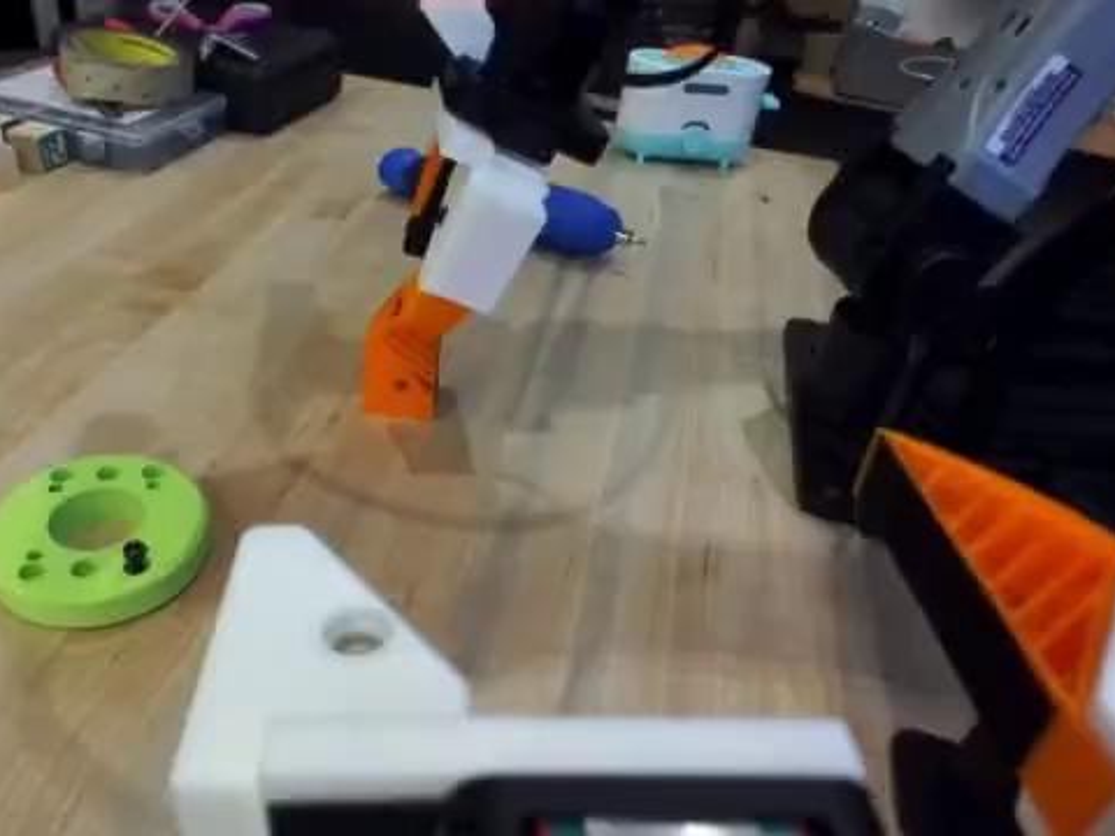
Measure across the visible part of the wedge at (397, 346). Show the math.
Physical size: about 4.0 cm
Edge pixels: (365, 336), (438, 360)
Apparent size = sqrt((438 - 365)^2 + (360 - 336)^2) = 77 px
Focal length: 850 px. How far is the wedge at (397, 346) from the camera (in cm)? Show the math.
Depth = focal length * physical size / apparent size = 850 * 4.0 / 77 = 44.2 cm
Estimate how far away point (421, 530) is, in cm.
39.5
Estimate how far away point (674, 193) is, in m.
0.767
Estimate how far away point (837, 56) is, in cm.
167.2
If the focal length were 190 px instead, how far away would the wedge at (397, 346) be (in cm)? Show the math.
Depth = focal length * physical size / apparent size = 190 * 4.0 / 77 = 9.9 cm
